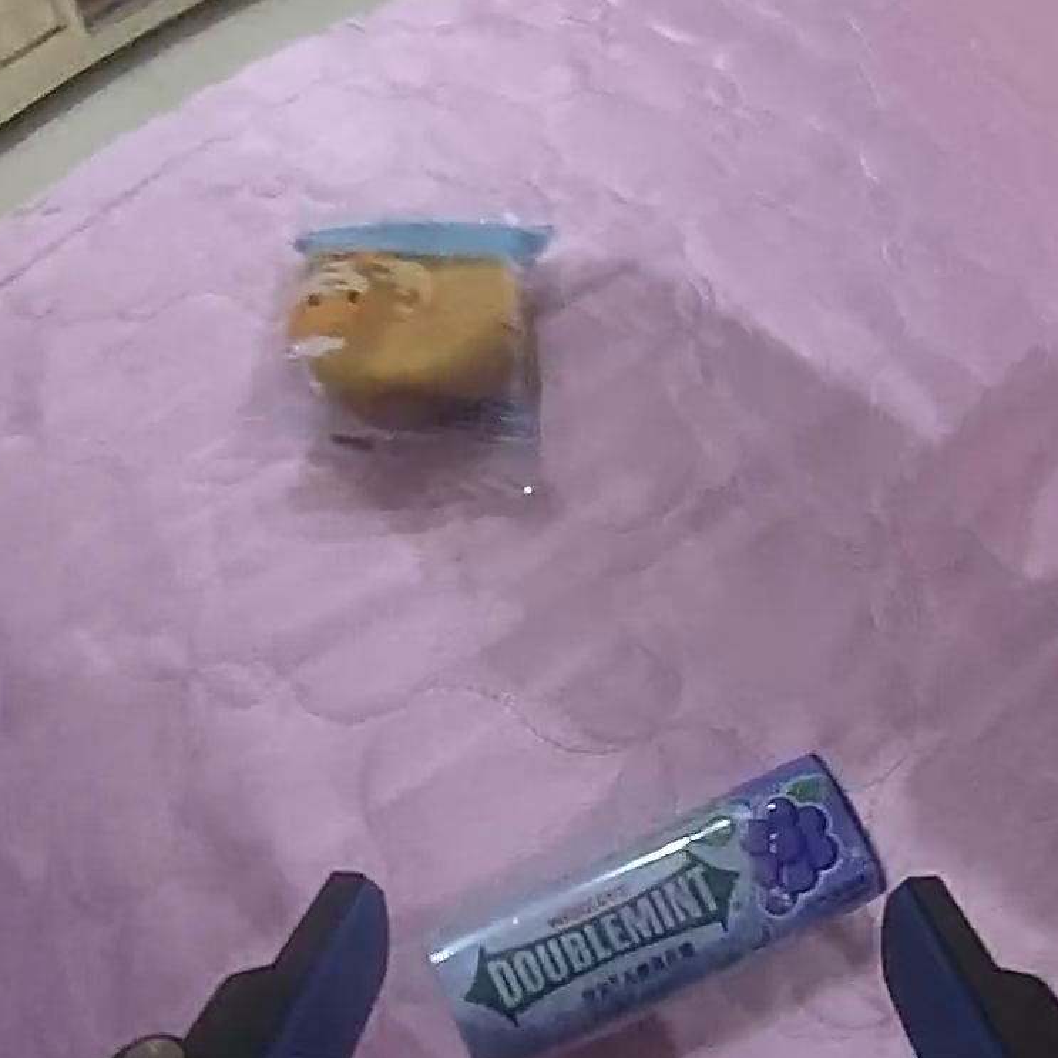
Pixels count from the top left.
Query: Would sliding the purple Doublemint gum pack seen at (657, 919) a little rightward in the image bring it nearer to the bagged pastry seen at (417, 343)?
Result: no
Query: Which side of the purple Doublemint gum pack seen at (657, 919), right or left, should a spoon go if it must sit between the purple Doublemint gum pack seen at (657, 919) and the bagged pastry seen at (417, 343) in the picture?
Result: left
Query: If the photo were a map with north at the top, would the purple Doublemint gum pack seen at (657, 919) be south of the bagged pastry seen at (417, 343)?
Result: yes
